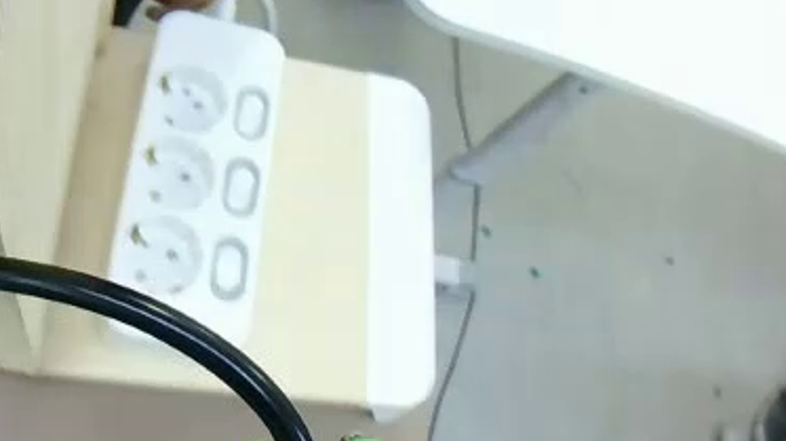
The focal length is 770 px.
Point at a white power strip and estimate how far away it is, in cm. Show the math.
Pixel: (199, 169)
Opposite edges: (128, 165), (268, 187)
Size in pixels = sqrt((268 - 128)^2 + (187 - 165)^2) = 142 px
Actual size ≈ 7.1 cm
Distance from the camera = focal length * actual size / size in pixels = 770 * 7.1 / 142 = 38.5 cm
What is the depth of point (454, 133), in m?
1.66
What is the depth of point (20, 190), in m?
0.17
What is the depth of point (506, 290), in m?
1.60
